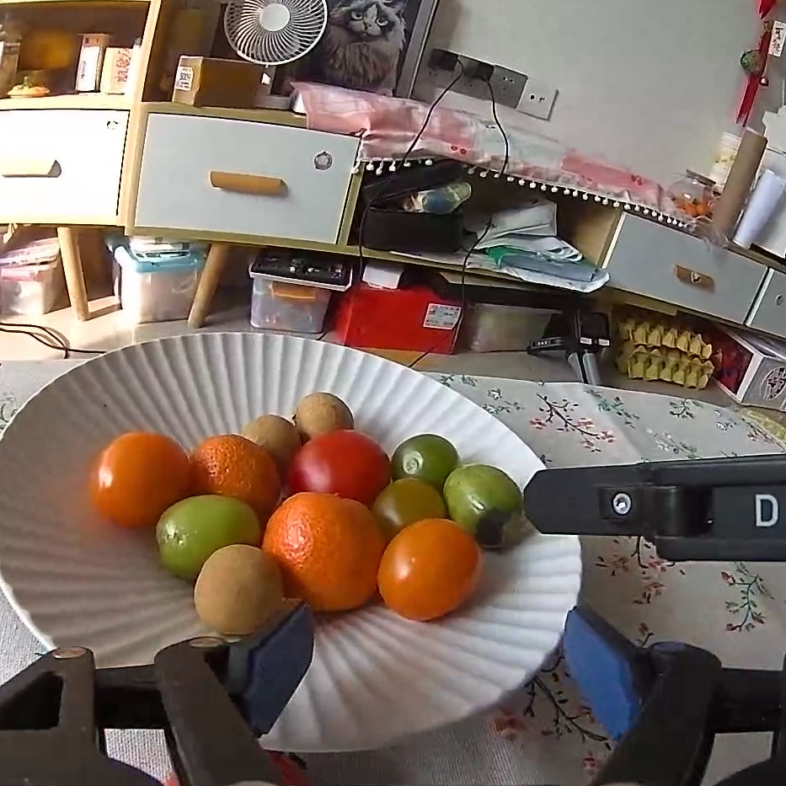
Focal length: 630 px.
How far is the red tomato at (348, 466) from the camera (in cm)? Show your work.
True span ≈ 3.6 cm
Endpoints: (293, 457), (390, 473)
Span in pixels = sqrt((390 - 293)^2 + (473 - 457)^2) = 98 px
Depth = focal length * true span / span in pixels = 630 * 3.6 / 98 = 23.1 cm
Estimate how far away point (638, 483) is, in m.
0.124
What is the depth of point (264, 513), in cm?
20.8
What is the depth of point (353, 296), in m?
1.101
